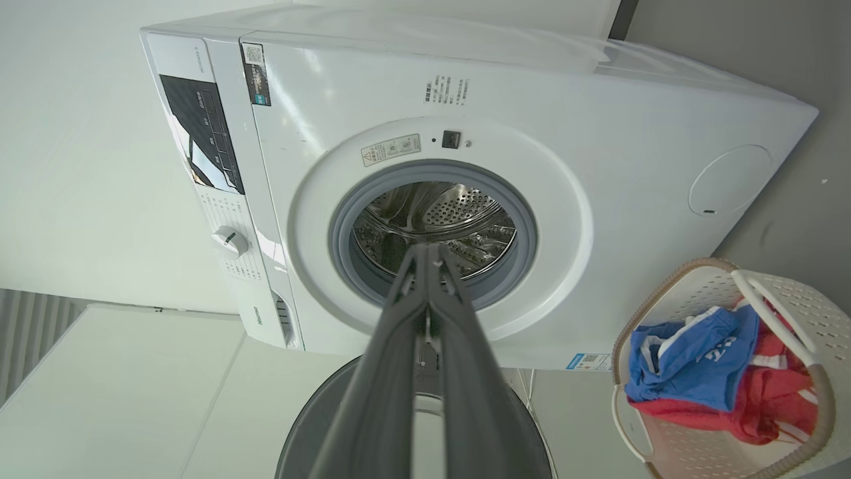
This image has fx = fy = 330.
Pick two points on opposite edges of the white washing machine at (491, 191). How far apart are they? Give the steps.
Actual span ≈ 80.3 cm
Edge pixels: (189, 171), (745, 209)
Span in the image = √((745 - 189)² + (209 - 171)²) = 557 px
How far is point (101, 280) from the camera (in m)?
1.466
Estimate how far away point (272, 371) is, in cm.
140.6
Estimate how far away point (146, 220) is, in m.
1.248
